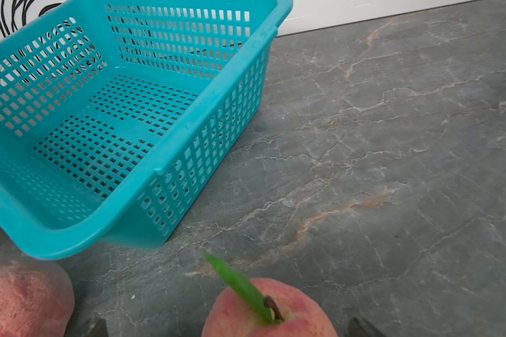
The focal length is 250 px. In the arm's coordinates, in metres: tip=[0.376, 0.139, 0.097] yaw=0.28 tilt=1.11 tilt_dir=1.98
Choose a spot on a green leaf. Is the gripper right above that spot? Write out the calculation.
Green leaf: pixel (240, 285)
Spot straight below the gripper: (245, 312)
Error right in the picture ≈ 0.001 m
Error up in the picture ≈ 0.009 m
Picture right, in the arm's axes = (cos(yaw), sin(yaw)) = (cos(0.28), sin(0.28)) = (0.961, 0.276)
Picture up, in the arm's axes = (-sin(yaw), cos(yaw)) = (-0.276, 0.961)
Move = error right · picture right + error up · picture up = 0.001 · (0.961, 0.276) + 0.009 · (-0.276, 0.961) = (-0.002, 0.009) m
Target = tip + move = (0.376, 0.139) + (-0.002, 0.009) = (0.374, 0.148) m
Length of the move = √((-0.002)² + 0.009²) = 0.009 m
Lined up (within 0.02 m)? 0.009 < 0.02, so yes
